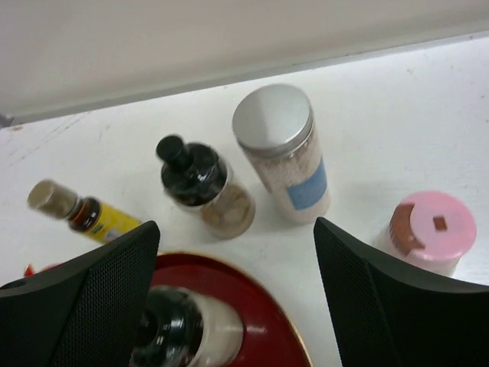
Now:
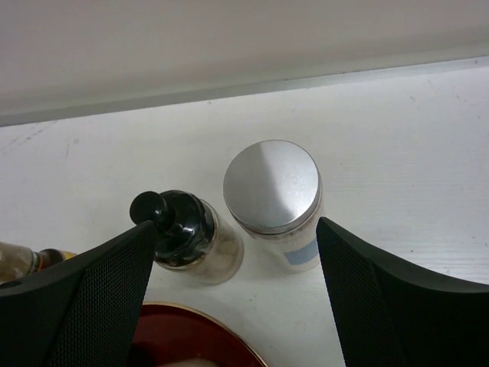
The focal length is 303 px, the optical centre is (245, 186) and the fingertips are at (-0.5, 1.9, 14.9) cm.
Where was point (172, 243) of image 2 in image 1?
[190, 183]
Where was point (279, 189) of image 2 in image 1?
[277, 116]
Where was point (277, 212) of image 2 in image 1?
[274, 133]
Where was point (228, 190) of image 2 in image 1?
[236, 124]
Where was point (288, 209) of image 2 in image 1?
[284, 132]
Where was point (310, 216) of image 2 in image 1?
[304, 141]
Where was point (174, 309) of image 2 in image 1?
[196, 258]
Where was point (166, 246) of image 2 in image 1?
[184, 185]
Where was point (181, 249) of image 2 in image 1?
[198, 187]
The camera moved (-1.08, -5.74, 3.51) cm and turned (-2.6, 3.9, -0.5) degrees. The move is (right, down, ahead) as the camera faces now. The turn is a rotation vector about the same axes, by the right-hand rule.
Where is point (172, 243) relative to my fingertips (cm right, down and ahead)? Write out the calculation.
In image 1: (190, 183)
Lens distortion: small
Corrected for the turn = (190, 183) rotated by (2.6, -3.9, 0.5) degrees = (168, 169)
Parallax in y = 169 - 243 = -74 px
Pixels from centre = 169 - 186 = -17 px
Depth = (focal length * move down - pixels from centre * move ahead) / parallax = (303 * (-5.74) - (-17) * 3.51) / (-74) = (-1739.22 - (-59.67)) / (-74) = -1679.55 / (-74) = 22.7 cm
Right of the camera = (x - centre x) * depth / focal length = (172 - 245) * 22.7 / 303 = -5.5 cm
Down from the camera = (y - centre y) * depth / focal length = (243 - 186) * 22.7 / 303 = 4.3 cm
Offset = (right, down, depth) - fingertips = (-5.5, 4.3, 22.7) - (-0.5, 1.9, 14.9) = (-5.0, 2.4, 7.8) cm
Is that point where the fingertips would close? no
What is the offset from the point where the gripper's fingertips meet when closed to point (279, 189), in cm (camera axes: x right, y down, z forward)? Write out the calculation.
In image 1: (277, 116)
Lens distortion: small
Corrected for the turn = (277, 116) rotated by (2.6, -3.9, 0.5) degrees = (257, 102)
Parallax in y = 102 - 189 = -87 px
Pixels from centre = 102 - 186 = -84 px
Depth = (focal length * move down - pixels from centre * move ahead) / parallax = (303 * (-5.74) - (-84) * 3.51) / (-87) = (-1739.22 - (-294.84)) / (-87) = -1444.38 / (-87) = 16.6 cm
Right of the camera = (x - centre x) * depth / focal length = (279 - 245) * 16.6 / 303 = 1.9 cm
Down from the camera = (y - centre y) * depth / focal length = (189 - 186) * 16.6 / 303 = 0.2 cm
Offset = (right, down, depth) - fingertips = (1.9, 0.2, 16.6) - (-0.5, 1.9, 14.9) = (2.4, -1.7, 1.7) cm
Is that point where the fingertips would close? no
